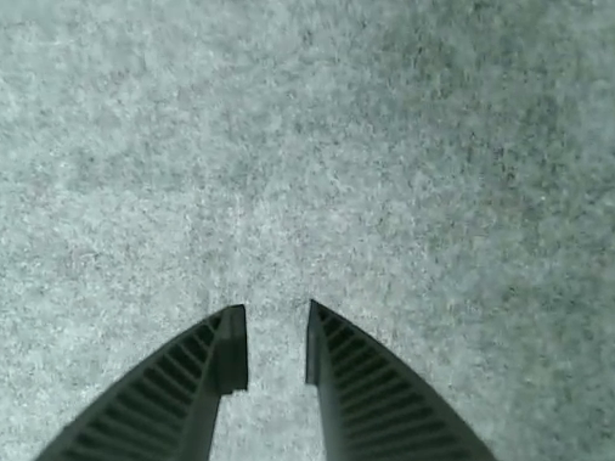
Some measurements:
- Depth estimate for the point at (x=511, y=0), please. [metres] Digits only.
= 0.231
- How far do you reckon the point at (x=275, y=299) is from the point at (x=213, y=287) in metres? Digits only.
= 0.029
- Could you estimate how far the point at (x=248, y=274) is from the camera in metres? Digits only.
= 0.248
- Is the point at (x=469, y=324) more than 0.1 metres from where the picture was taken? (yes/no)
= yes
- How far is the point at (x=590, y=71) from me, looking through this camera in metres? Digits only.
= 0.234
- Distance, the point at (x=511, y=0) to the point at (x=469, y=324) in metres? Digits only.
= 0.138
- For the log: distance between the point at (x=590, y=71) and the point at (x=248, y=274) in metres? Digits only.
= 0.168
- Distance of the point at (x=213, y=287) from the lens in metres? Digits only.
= 0.250
